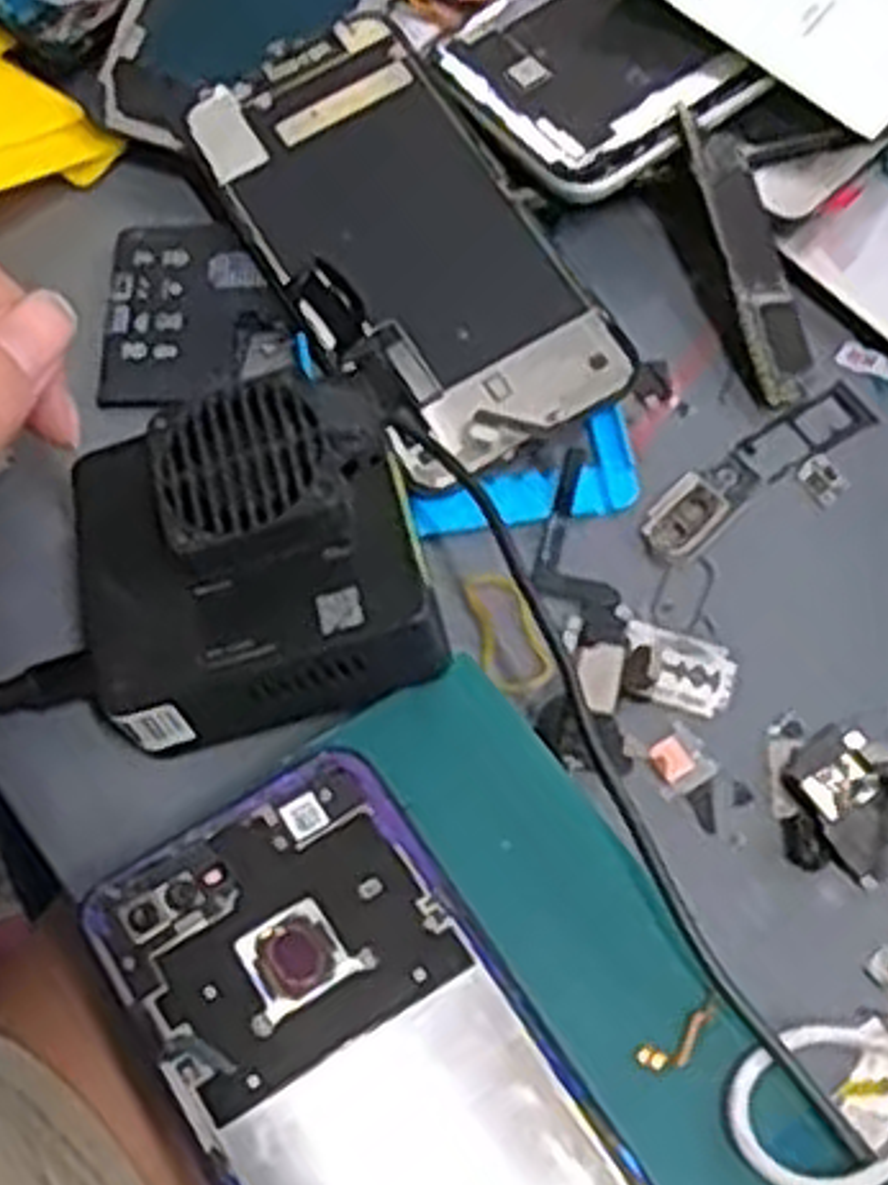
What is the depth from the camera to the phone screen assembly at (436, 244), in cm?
40.5
